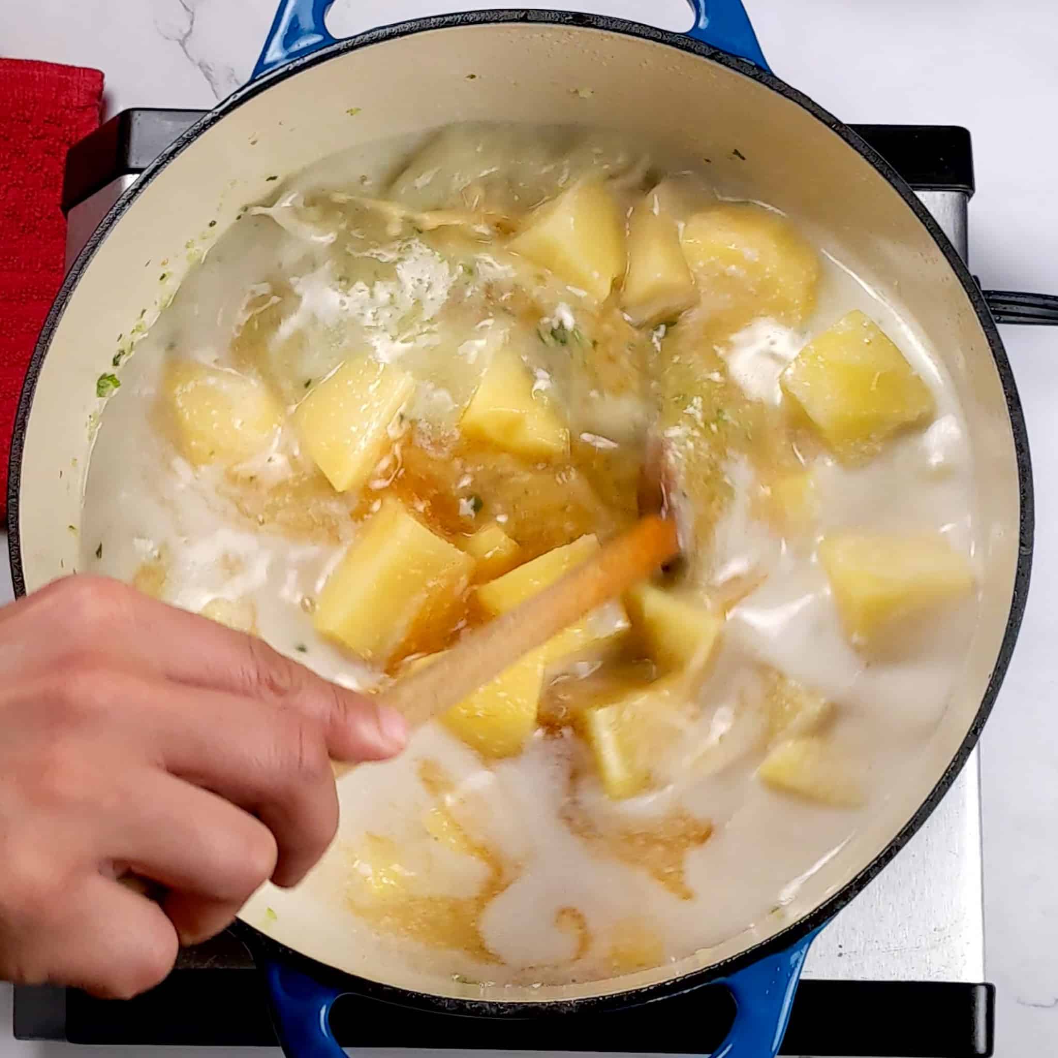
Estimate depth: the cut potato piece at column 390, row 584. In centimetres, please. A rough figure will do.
50 cm
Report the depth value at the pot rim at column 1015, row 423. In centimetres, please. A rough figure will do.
44 cm
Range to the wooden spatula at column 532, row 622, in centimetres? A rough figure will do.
46 cm
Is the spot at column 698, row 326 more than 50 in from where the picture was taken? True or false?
false
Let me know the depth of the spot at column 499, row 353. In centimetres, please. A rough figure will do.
52 cm
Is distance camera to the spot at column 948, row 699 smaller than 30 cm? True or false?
false
